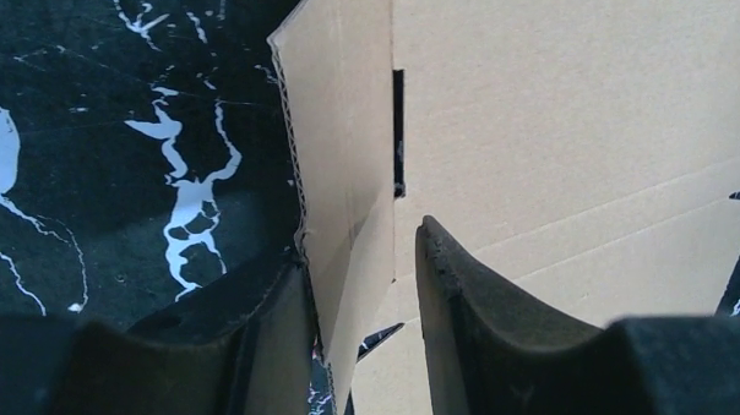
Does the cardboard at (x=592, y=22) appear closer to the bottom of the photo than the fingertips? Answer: nope
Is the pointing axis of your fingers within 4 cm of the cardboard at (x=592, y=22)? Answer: nope
